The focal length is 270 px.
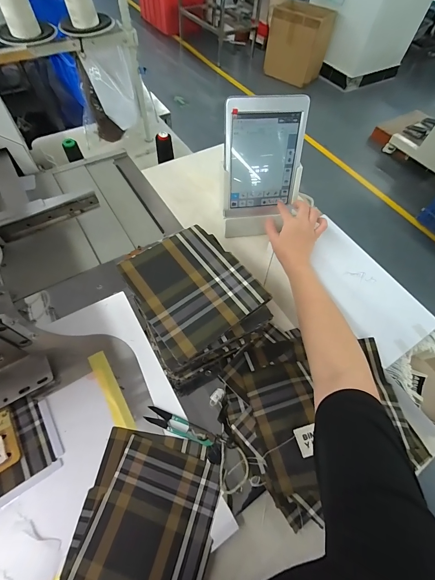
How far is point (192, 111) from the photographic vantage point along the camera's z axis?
2378 millimetres

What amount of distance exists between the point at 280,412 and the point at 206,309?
0.602ft

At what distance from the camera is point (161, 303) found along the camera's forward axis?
35.9 centimetres

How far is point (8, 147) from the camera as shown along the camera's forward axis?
0.588 m

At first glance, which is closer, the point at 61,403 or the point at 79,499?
the point at 79,499

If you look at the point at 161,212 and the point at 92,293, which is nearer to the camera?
the point at 92,293

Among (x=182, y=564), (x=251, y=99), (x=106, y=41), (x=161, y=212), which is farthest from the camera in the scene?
(x=106, y=41)

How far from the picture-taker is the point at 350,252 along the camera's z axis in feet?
1.730

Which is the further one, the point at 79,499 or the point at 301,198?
the point at 301,198

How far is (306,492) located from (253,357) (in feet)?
0.614

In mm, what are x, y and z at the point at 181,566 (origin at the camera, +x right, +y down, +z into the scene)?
(-42, 328, 324)

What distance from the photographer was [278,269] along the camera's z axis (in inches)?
21.70

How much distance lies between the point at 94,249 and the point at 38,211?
11.2 cm

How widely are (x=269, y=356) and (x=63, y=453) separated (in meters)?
0.326

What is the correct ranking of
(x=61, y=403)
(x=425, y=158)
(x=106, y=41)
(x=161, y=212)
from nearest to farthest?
(x=61, y=403) → (x=161, y=212) → (x=106, y=41) → (x=425, y=158)

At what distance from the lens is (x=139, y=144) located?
2.955 ft

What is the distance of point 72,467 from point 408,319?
57.1 cm

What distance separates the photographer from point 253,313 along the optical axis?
36.4cm

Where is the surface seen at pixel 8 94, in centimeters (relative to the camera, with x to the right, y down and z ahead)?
(-155.3, -145.5, 201.7)

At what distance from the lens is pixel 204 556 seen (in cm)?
33.1

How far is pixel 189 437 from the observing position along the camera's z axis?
38.8 cm

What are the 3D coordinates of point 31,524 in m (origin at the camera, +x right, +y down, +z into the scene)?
(-0.226, 0.285, 0.332)

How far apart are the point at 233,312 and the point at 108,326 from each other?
23.6cm
